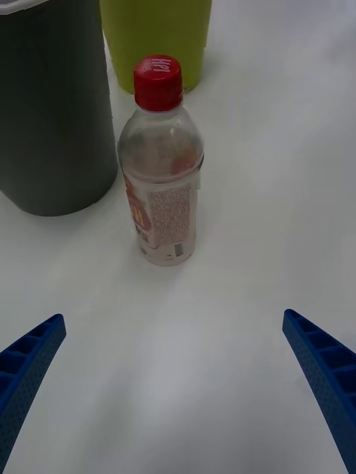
Input: Is the plastic bottle small enough across to fit a 13 cm opening? True or false?
Output: True
Input: how far the gray bin at (48,111) from the green bin at (155,34)
Tell me briefly.
Output: About 25.1 cm apart.
Input: Camera-to-plastic bottle range? Tell me briefly.
Output: 20.8 cm from the camera.
